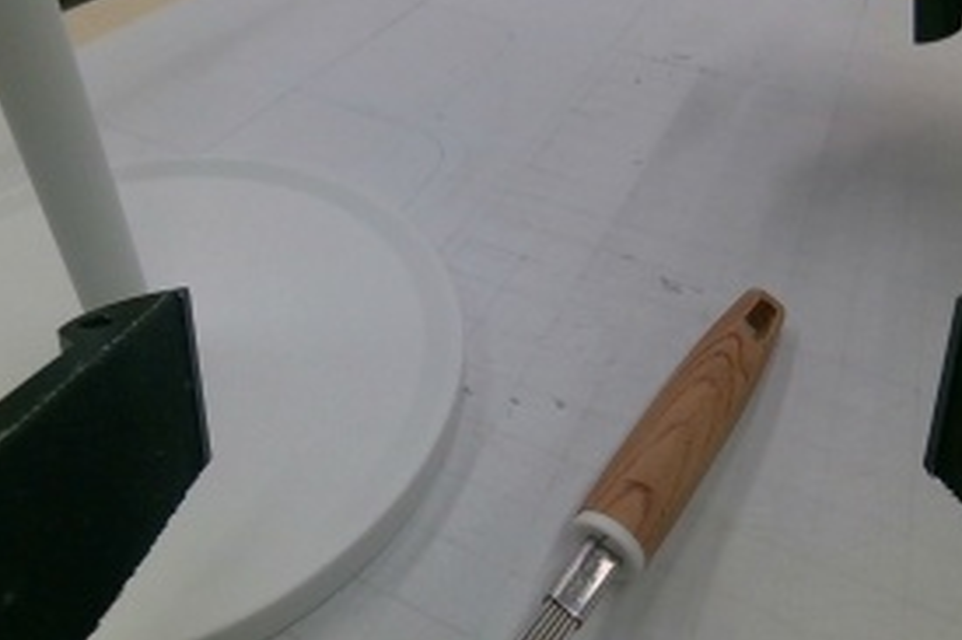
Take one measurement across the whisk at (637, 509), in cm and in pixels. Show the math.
Real size: about 2.3 cm
Opposite edges: (594, 482), (671, 531)
Size in the image = sqrt((671 - 594)^2 + (531 - 482)^2) = 91 px
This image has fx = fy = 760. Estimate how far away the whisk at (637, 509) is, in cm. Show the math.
Depth = focal length * real size / size in the image = 760 * 2.3 / 91 = 19.2 cm
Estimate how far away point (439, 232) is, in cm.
30.2
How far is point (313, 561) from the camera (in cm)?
18.3
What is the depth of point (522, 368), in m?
0.250
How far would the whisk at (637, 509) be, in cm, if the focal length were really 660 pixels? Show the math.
Depth = focal length * real size / size in the image = 660 * 2.3 / 91 = 16.7 cm
